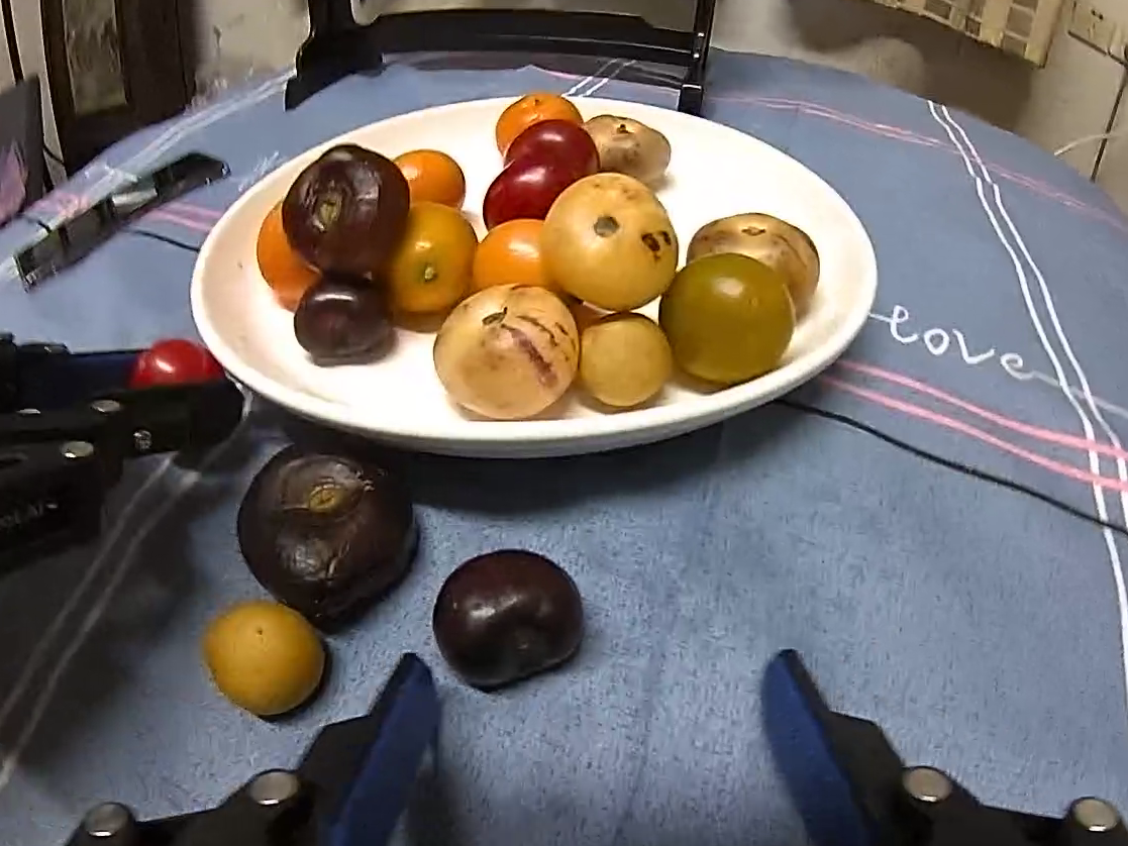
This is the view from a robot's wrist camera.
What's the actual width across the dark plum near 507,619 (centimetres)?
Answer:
roughly 3.1 centimetres
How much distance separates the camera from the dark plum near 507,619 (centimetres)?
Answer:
Close to 12.0 centimetres.
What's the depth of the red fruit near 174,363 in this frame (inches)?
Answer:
Looks like 5.6 inches.
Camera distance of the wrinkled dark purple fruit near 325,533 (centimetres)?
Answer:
Around 12.9 centimetres.
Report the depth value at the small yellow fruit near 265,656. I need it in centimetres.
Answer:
Close to 11.1 centimetres.
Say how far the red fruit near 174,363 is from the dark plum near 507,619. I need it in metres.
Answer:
0.122 metres or so.
